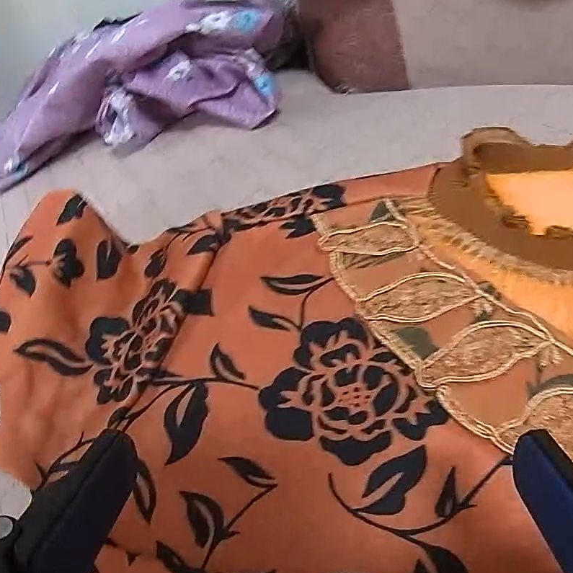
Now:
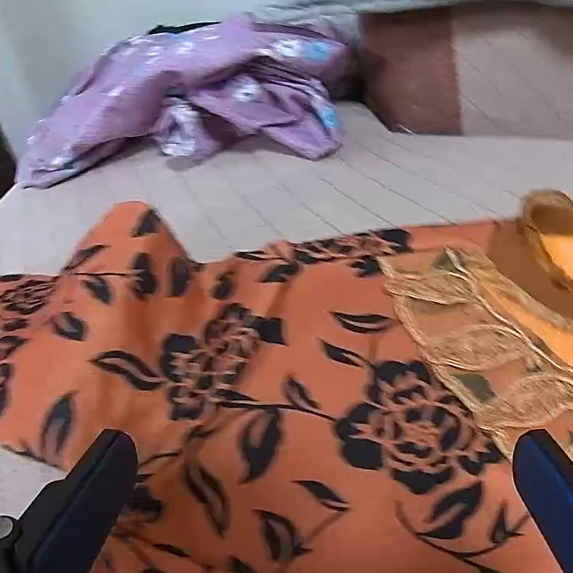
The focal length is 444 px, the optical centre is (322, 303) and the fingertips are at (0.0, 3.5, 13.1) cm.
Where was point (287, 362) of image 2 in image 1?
[214, 333]
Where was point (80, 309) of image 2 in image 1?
[4, 301]
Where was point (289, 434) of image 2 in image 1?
[214, 408]
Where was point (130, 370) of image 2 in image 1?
[54, 357]
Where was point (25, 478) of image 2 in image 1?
out of view
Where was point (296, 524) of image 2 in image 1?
[222, 505]
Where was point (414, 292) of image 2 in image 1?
[348, 247]
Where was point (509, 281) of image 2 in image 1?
[453, 225]
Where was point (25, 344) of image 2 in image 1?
out of view
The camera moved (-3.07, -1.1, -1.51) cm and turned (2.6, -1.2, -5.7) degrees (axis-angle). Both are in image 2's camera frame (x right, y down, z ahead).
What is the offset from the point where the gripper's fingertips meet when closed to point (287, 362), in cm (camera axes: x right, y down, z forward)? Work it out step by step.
Same point in image 1: (214, 333)
Lens distortion: small
Without the rotation = (214, 333) rotated by (-2.6, 1.2, 5.7) degrees = (220, 343)
Parallax in x = 220 - 287 = -67 px
Pixels from centre = 220 - 322 = -102 px
Depth = (focal length * move right - pixels from centre * move ahead) / parallax = (444 * (-3.07) - (-102) * (-1.51)) / (-67) = (-1363.08 - 154.02) / (-67) = -1517.1 / (-67) = 22.6 cm
Right of the camera = (x - centre x) * depth / focal length = (287 - 322) * 22.6 / 444 = -1.8 cm
Down from the camera = (y - centre y) * depth / focal length = (362 - 303) * 22.6 / 444 = 3.0 cm
Offset = (right, down, depth) - fingertips = (-1.8, 3.0, 22.6) - (0.0, 3.5, 13.1) = (-1.8, -0.5, 9.5) cm
Between the fingers? no
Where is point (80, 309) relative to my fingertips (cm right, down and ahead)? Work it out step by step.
Same point in image 1: (4, 301)
Lens distortion: too large to triangulate
Depth by eye: about 19.1 cm
Right of the camera: about -11.7 cm
Down from the camera: about 0.3 cm
Offset = (right, down, depth) - fingertips = (-11.7, 0.3, 19.1) - (0.0, 3.5, 13.1) = (-11.7, -3.2, 6.0) cm
Between the fingers? no
